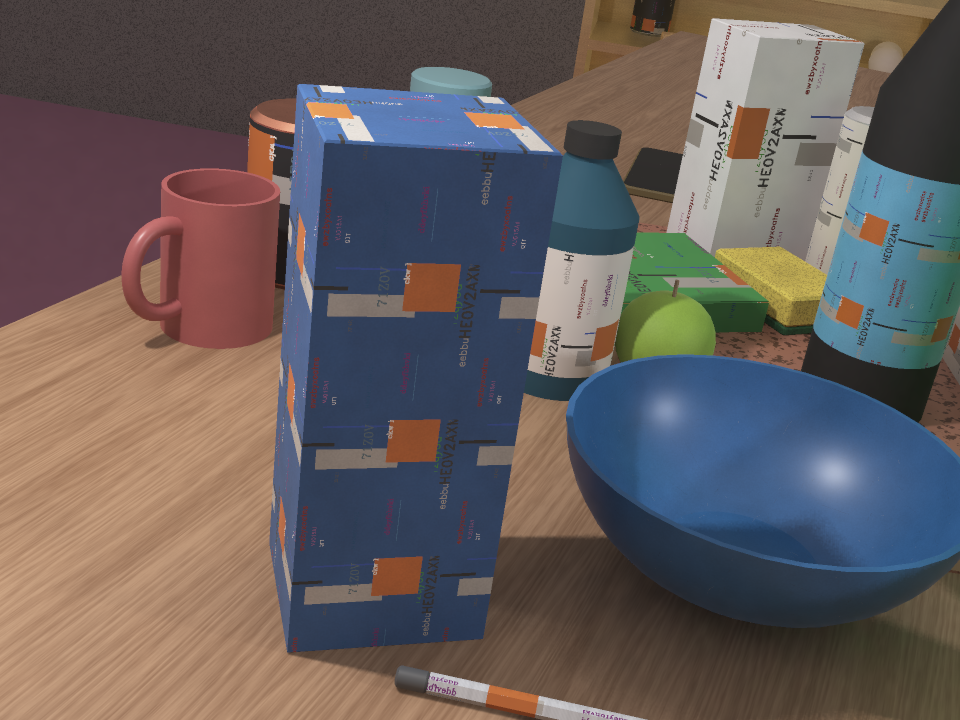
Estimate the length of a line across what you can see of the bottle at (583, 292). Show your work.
Physical span ≈ 15.6 cm
Edge pixels: (566, 400), (610, 125)
Apparent span = √((610 − 566)² + (400 − 125)²) = 278 px
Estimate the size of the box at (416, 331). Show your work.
Physical span ≈ 21.2 cm
Edge pixels: (397, 644), (431, 93)
Apparent span = √((431 − 397)² + (644 − 93)²) = 552 px
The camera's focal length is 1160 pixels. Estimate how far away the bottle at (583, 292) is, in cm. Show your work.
Depth = focal length × physical span / apparent span = 1160 × 15.6 / 278 = 65.1 cm
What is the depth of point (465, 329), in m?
0.399
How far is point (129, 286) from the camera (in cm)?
62.2
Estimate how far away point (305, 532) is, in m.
0.420
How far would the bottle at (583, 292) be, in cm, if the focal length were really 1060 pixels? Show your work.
Depth = focal length × physical span / apparent span = 1060 × 15.6 / 278 = 59.5 cm
